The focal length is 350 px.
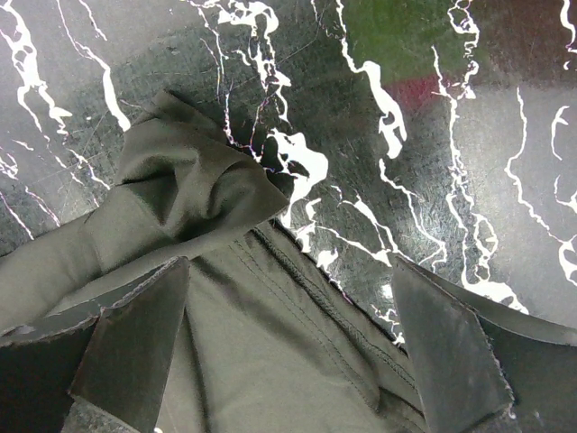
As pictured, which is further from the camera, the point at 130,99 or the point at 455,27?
the point at 130,99

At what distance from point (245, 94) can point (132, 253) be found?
115 millimetres

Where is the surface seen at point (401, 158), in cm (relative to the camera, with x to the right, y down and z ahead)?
(6.1, -3.4, 19.6)

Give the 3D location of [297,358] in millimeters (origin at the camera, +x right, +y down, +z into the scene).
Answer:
(3, 97, 246)

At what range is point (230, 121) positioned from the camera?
20.0 centimetres

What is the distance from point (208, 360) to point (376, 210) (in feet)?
0.533

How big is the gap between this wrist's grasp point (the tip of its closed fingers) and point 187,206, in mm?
67

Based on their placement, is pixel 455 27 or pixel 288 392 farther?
pixel 288 392

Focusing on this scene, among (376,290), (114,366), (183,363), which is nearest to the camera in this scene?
(114,366)

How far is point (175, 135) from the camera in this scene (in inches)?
6.76

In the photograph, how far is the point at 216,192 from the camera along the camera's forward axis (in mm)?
179

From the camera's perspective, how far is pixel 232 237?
0.575 ft

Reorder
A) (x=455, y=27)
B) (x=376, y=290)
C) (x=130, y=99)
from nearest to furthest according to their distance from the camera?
(x=455, y=27), (x=130, y=99), (x=376, y=290)

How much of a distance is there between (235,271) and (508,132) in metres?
0.178

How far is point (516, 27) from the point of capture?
170 millimetres

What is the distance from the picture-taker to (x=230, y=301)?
239mm

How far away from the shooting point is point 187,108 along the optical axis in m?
0.199

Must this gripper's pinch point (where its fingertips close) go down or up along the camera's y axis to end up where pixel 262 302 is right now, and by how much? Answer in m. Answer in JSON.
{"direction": "down", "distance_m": 0.036}

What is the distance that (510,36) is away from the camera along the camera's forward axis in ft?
0.561

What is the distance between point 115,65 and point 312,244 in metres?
0.153

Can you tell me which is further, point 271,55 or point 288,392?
point 288,392

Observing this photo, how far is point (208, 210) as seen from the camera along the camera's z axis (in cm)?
18.3

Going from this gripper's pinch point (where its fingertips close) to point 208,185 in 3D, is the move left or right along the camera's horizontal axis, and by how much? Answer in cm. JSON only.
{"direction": "left", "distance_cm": 3.9}

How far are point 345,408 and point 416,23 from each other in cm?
24.9

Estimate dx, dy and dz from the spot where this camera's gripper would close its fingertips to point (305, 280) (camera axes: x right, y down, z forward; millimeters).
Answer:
(10, 19, 77)

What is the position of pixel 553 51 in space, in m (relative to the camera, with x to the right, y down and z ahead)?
(0.128, -0.083, 0.171)

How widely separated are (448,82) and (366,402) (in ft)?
0.700
